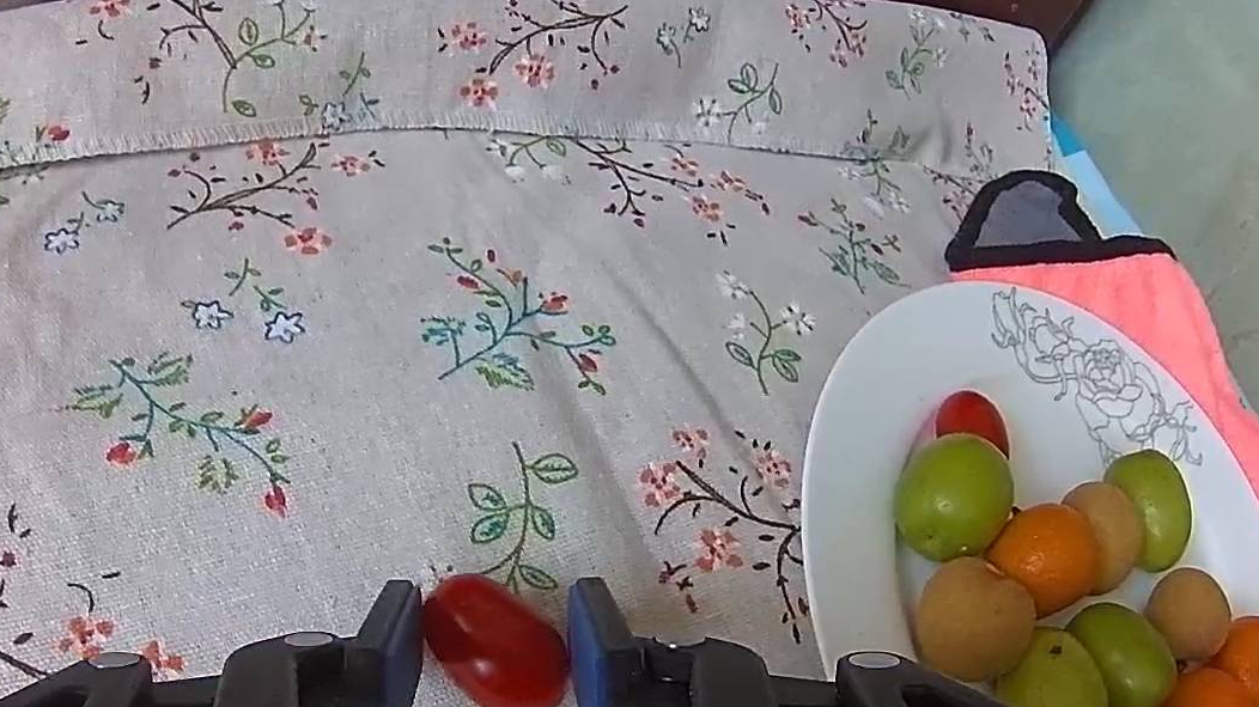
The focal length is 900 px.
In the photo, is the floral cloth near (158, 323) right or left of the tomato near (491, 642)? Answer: left
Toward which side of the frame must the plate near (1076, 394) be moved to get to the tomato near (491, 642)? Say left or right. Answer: left
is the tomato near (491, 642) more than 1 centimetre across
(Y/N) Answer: Y
